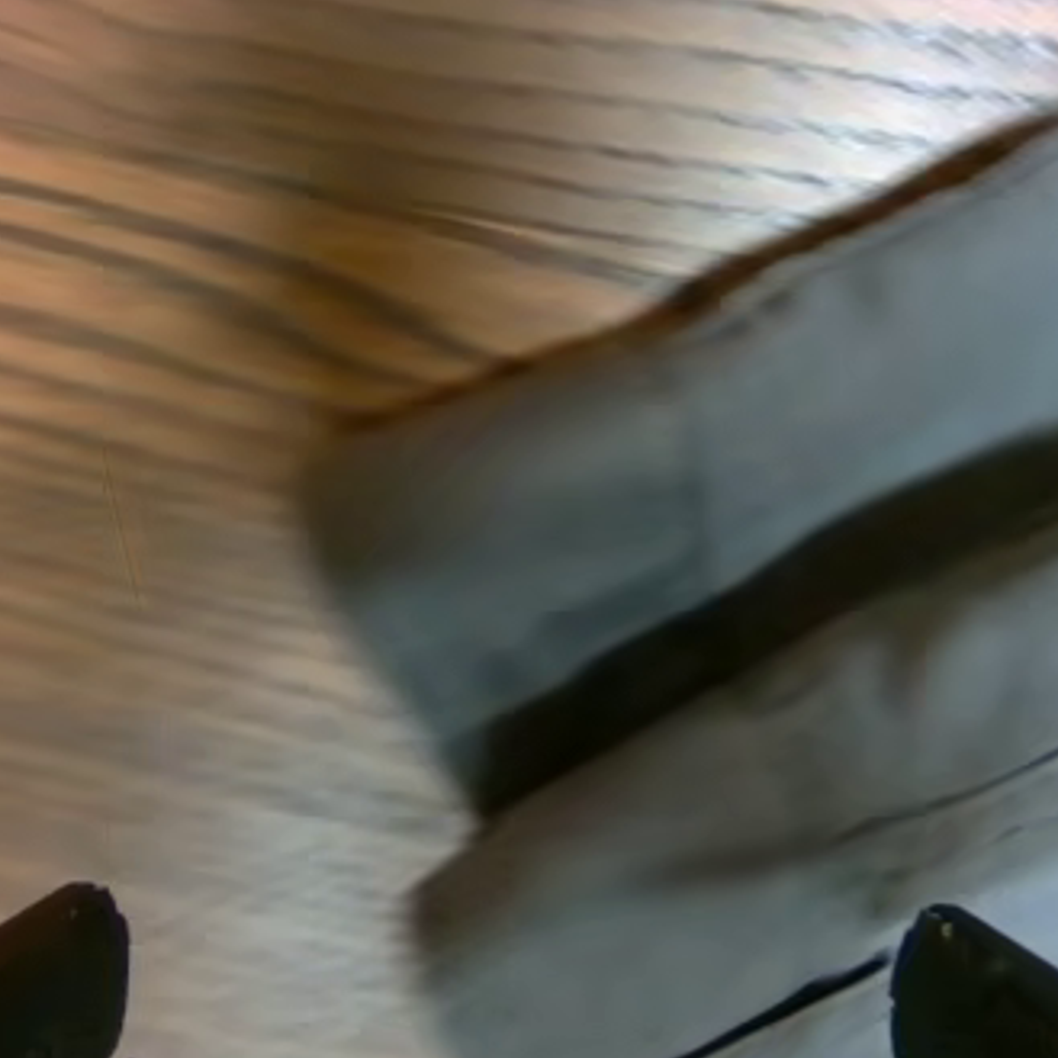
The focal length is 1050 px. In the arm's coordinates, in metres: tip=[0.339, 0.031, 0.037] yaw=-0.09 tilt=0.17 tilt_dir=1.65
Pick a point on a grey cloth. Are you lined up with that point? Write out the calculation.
Grey cloth: pixel (1004, 551)
Spot straight below the gripper: (522, 722)
Error right in the picture ≈ 0.061 m
Error up in the picture ≈ 0.026 m
Picture right, in the arm's axes = (cos(yaw), sin(yaw)) = (cos(-0.09), sin(-0.09)) = (0.996, -0.090)
Picture up, in the arm's axes = (-sin(yaw), cos(yaw)) = (0.090, 0.996)
Move = error right * picture right + error up * picture up = 0.061 * (0.996, -0.090) + 0.026 * (0.090, 0.996) = (0.063, 0.020) m
New position = tip + move = (0.339, 0.031) + (0.063, 0.020) = (0.402, 0.051) m
Length of the move = sqrt(0.063^2 + 0.020^2) = 0.066 m
Lined up (within 0.02 m)? 0.066 >= 0.02, so no
